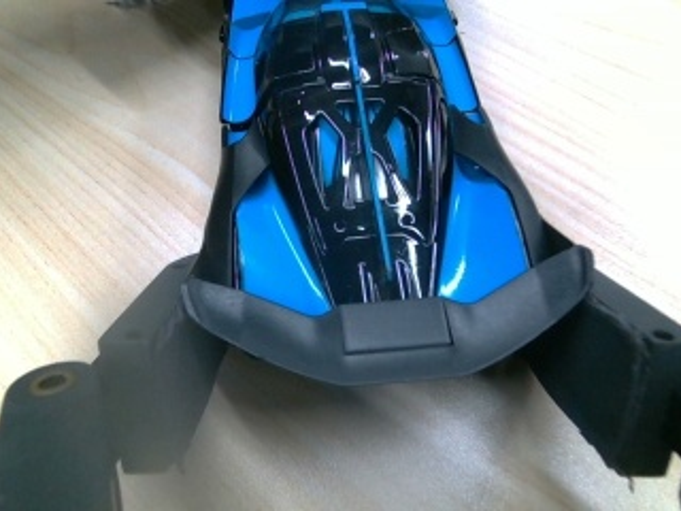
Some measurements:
Of the spot at (x=28, y=192) and the spot at (x=494, y=175), the one with the larger depth is the spot at (x=28, y=192).
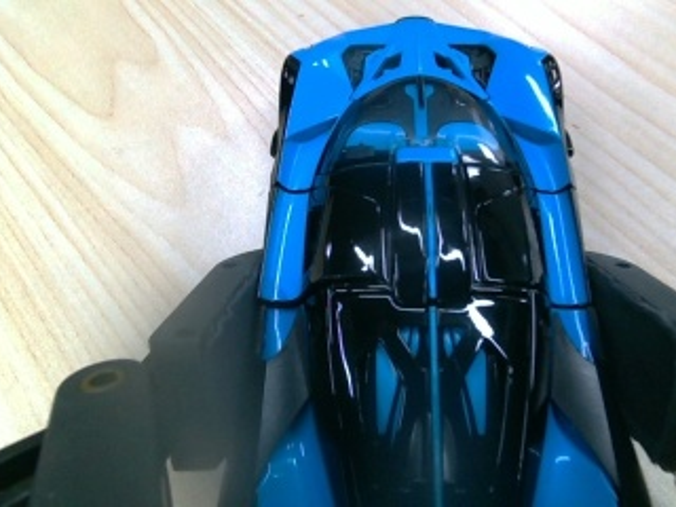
Of the spot at (x=432, y=455) and the spot at (x=138, y=81), the one with the larger depth is the spot at (x=138, y=81).
